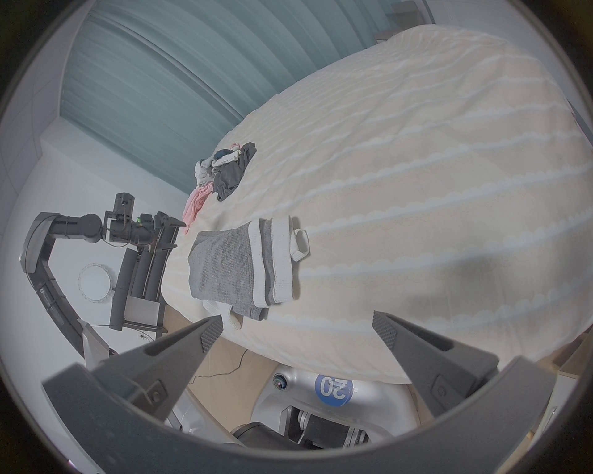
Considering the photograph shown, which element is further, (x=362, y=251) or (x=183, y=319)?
(x=183, y=319)

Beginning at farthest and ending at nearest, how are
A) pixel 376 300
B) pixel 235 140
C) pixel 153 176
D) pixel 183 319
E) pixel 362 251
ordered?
pixel 153 176, pixel 183 319, pixel 235 140, pixel 362 251, pixel 376 300

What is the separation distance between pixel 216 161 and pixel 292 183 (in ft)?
1.466

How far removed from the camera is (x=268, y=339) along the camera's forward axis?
0.258 meters

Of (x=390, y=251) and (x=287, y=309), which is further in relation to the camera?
(x=287, y=309)

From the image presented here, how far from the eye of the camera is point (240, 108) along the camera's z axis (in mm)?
1215

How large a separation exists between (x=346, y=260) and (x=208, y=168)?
2.293ft

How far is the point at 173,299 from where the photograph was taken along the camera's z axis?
601 mm

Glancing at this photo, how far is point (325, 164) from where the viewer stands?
1.057ft

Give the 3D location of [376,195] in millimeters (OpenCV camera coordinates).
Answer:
(129, -66, 232)

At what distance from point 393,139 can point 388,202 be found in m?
0.138

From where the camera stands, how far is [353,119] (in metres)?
0.330

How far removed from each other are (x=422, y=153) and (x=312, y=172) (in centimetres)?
22.1

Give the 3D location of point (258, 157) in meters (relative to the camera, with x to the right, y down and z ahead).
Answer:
(-0.143, -0.308, 0.566)

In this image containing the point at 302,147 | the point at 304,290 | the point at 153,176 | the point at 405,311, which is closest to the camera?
the point at 405,311

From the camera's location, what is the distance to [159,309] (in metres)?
1.775

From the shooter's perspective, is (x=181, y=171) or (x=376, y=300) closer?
(x=376, y=300)

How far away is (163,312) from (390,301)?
2.855 meters

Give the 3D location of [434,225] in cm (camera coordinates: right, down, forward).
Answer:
(18.1, -1.6, 16.6)

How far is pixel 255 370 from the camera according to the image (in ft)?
2.305

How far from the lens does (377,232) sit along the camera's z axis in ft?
0.697

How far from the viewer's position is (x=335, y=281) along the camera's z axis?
221 millimetres

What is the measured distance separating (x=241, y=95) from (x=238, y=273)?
1.632 meters
